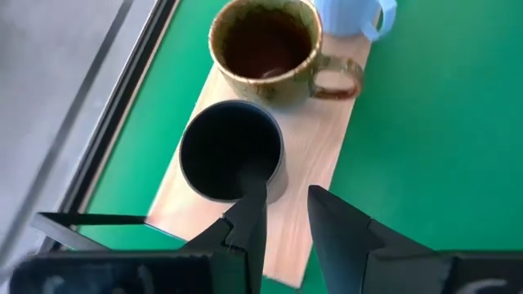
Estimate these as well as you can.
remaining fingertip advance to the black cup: 161 mm.
